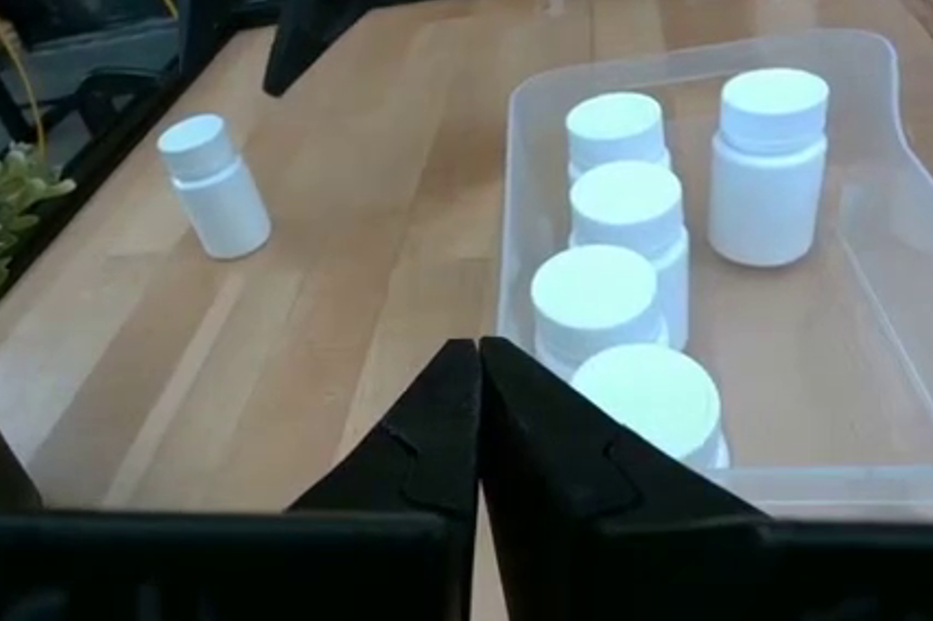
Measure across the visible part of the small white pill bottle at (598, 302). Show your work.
Actual size ≈ 3.7 cm
Opposite edges: (536, 325), (655, 282)
Apparent size = √((655 − 536)² + (325 − 282)²) = 127 px
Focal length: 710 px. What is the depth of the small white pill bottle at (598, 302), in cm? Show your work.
Depth = focal length × actual size ÷ apparent size = 710 × 3.7 ÷ 127 = 20.7 cm
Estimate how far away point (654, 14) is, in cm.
51.2
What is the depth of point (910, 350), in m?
0.249
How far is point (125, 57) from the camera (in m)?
3.296
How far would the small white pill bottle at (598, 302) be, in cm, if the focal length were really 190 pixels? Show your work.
Depth = focal length × actual size ÷ apparent size = 190 × 3.7 ÷ 127 = 5.5 cm
